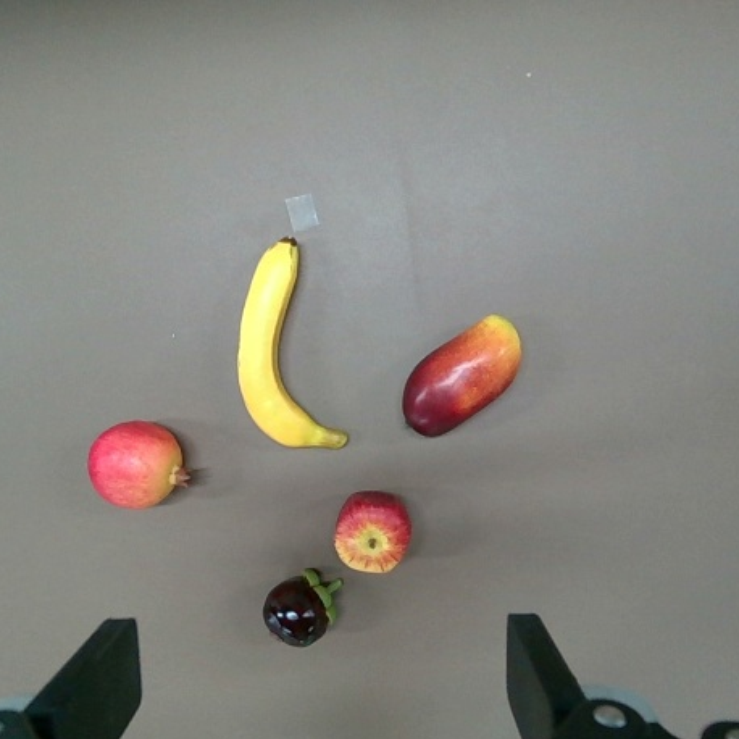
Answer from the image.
### How is the pomegranate positioned relative to the camera? Give its x, y, z in millimeters, where the axes are x right, y down, z forward.
-194, 63, 529

### Vector, fingertips to the apple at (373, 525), camera axes x right, y down, z forward, millimeters.
16, 48, 362

